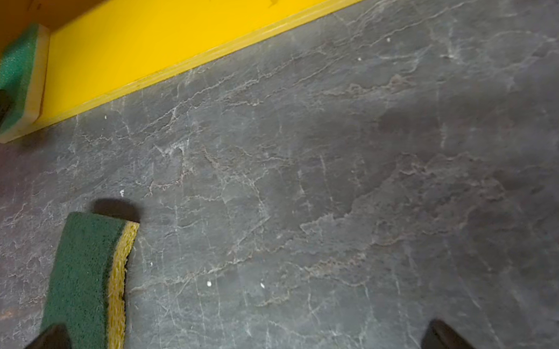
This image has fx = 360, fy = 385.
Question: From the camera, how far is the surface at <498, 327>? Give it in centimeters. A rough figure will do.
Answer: Approximately 16 cm.

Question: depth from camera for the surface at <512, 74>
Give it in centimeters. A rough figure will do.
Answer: Roughly 18 cm from the viewpoint.

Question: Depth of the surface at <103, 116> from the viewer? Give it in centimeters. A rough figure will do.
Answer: I'd say 32 cm.

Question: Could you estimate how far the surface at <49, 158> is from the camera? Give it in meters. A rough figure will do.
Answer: 0.35 m or so.

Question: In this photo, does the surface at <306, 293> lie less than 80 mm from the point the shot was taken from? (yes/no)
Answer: No.

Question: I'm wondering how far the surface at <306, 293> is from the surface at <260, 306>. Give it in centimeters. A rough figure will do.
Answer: About 3 cm.

